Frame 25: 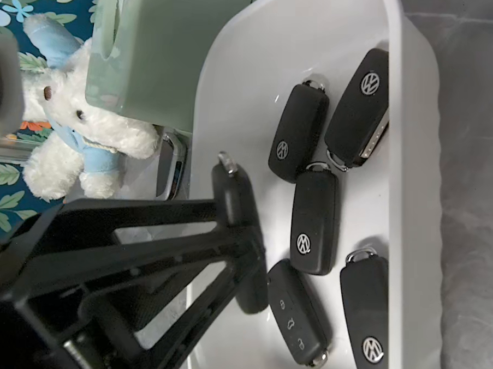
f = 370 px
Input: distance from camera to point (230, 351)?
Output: 0.257 meters.
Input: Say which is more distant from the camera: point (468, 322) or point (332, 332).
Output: Point (332, 332).
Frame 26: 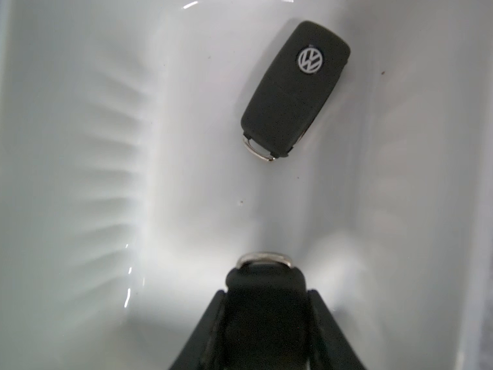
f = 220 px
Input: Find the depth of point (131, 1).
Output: 0.118 meters.
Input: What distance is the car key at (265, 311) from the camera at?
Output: 0.079 meters.
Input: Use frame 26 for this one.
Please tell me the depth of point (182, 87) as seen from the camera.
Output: 0.141 meters.
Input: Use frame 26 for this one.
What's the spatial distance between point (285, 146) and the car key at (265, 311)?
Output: 0.072 meters.
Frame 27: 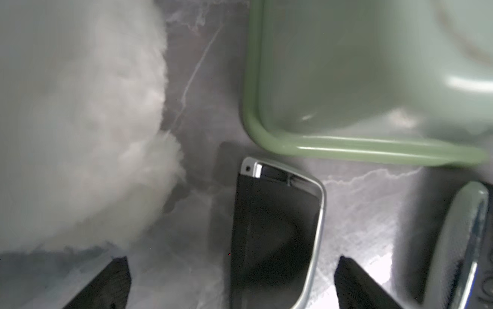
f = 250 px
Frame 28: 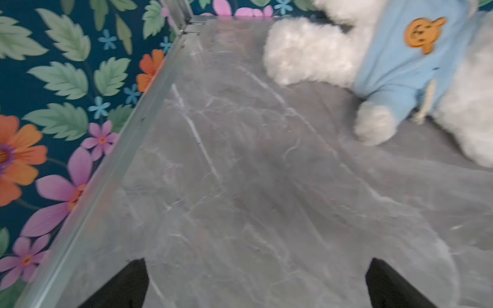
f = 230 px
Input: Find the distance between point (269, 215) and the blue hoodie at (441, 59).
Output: 0.228 meters.
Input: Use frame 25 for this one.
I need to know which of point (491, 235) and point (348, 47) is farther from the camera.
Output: Point (348, 47).
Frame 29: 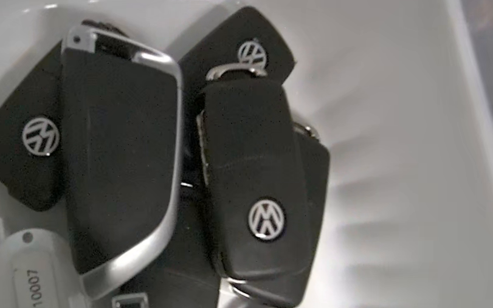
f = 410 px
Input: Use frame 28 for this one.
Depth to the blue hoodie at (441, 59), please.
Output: 0.207 meters.
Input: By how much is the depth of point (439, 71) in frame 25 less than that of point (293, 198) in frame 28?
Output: 0.069 meters.
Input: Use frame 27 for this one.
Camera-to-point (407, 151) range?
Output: 0.122 meters.
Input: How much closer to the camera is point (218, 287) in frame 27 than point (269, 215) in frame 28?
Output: 0.131 meters.
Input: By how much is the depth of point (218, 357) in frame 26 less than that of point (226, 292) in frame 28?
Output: 0.157 meters.
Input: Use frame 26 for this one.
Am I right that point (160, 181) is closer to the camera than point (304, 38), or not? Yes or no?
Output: No.
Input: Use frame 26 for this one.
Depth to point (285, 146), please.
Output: 0.114 meters.
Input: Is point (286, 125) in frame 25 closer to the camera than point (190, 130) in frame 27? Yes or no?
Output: No.
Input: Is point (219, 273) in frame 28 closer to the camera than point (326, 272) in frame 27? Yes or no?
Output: No.
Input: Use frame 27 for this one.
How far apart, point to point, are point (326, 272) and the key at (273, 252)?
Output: 0.035 meters.
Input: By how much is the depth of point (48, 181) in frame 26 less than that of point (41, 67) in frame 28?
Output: 0.202 meters.
